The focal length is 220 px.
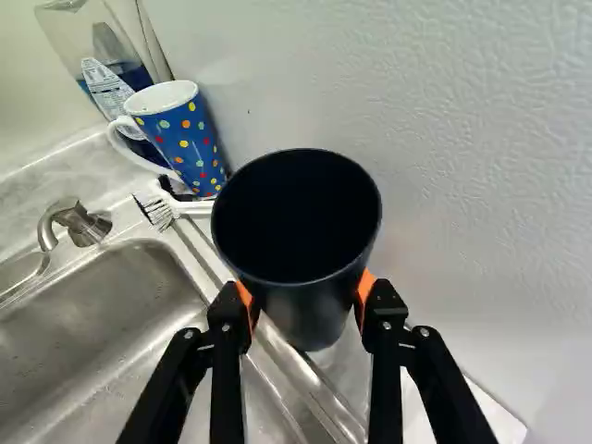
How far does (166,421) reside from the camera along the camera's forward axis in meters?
0.088

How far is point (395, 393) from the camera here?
0.091 metres

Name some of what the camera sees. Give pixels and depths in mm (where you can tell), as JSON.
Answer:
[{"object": "spotted mug", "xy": [191, 139], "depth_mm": 282}, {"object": "brush", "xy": [194, 207], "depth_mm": 312}, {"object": "cup", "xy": [306, 319]}]

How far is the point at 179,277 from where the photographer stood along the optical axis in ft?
1.183

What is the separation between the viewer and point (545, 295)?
4.35 inches

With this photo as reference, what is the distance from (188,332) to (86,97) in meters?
0.414

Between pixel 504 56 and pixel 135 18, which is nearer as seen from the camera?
pixel 504 56

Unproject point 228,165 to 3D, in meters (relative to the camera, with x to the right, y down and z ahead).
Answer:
(-0.130, -0.112, 0.370)

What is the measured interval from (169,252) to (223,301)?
226mm

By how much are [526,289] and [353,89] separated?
0.476ft

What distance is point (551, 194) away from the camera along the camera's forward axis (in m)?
0.087

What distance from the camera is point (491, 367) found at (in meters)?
0.172

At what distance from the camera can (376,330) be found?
0.122 m

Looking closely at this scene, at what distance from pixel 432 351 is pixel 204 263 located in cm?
26.4

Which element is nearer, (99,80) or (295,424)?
(295,424)

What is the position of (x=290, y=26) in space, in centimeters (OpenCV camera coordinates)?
(-0.9, -12.4, 13.2)

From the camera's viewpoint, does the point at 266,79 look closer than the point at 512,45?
No

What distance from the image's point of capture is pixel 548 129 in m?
0.077
